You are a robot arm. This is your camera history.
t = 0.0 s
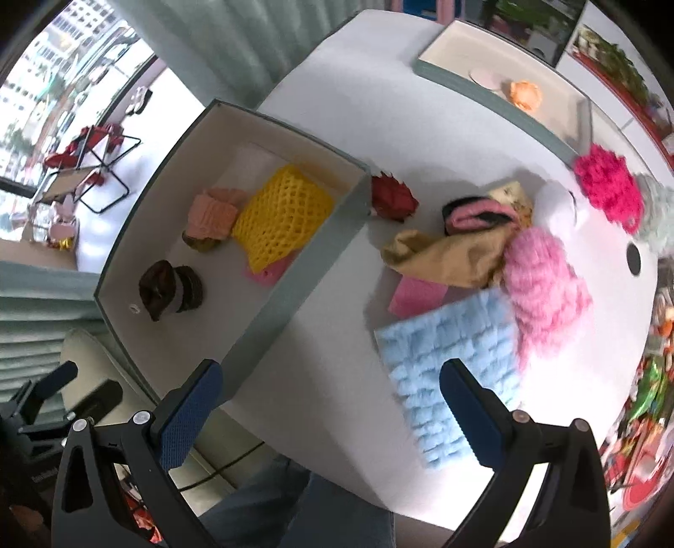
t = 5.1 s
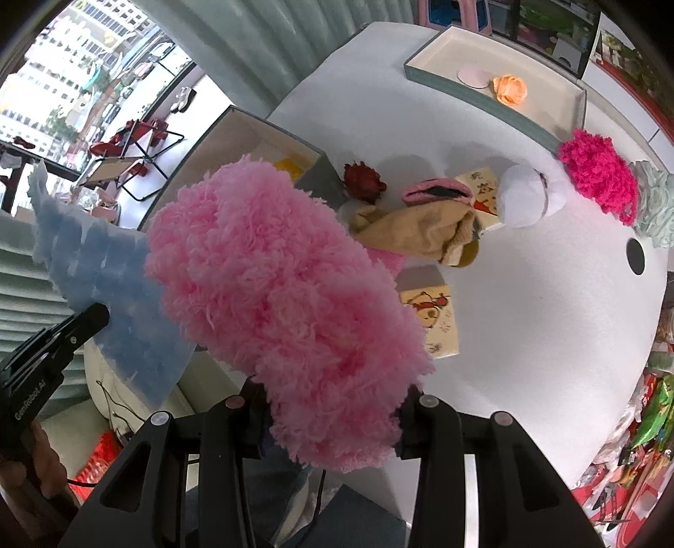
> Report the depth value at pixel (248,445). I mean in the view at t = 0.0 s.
around 614 mm
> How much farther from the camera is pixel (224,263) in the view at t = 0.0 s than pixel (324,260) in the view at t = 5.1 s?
199 mm
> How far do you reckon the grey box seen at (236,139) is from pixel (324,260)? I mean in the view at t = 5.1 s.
around 355 mm
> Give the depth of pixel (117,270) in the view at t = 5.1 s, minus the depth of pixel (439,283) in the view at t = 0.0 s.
-96 mm
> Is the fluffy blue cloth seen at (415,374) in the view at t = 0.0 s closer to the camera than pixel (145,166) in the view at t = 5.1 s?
yes
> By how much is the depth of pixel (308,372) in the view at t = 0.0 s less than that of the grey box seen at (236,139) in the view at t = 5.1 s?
65 mm
